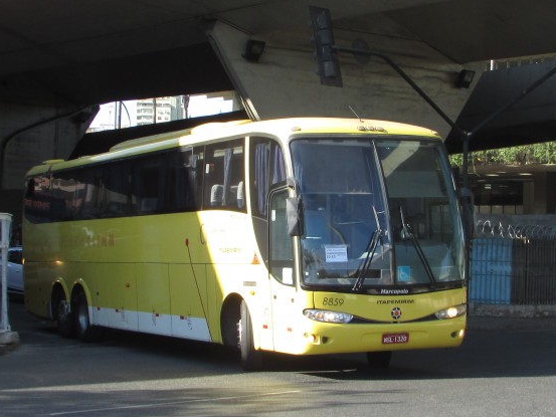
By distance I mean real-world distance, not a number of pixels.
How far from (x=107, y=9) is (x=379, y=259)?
1547 cm

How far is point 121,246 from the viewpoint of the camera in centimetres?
1624

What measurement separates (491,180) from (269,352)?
61578 mm

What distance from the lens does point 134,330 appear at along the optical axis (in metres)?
16.0

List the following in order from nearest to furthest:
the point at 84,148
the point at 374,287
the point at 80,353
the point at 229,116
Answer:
the point at 374,287
the point at 80,353
the point at 229,116
the point at 84,148

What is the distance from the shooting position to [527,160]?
201 feet

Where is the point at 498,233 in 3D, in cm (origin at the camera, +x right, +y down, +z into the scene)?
(566, 65, 2390)

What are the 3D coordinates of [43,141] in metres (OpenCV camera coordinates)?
(-11.22, -3.23, 44.55)

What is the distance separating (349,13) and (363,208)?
41.6ft

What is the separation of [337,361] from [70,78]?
29.2 meters

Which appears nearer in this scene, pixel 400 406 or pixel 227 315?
pixel 400 406

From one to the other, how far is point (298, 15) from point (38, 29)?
27.3 ft

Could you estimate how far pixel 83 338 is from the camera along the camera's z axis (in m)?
17.9

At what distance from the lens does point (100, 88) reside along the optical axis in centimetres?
4095

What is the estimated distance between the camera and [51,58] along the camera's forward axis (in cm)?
3029

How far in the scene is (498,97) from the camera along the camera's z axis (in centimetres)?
3398

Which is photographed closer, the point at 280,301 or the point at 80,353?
the point at 280,301

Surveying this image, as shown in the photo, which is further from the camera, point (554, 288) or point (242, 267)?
point (554, 288)

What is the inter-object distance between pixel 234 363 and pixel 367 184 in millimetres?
3949

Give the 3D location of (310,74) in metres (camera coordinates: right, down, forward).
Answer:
(0.92, -3.82, 26.57)

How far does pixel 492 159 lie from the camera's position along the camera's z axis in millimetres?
62914

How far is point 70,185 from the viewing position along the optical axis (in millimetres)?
18471

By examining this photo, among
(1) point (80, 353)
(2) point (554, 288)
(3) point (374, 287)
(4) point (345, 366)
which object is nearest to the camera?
(3) point (374, 287)
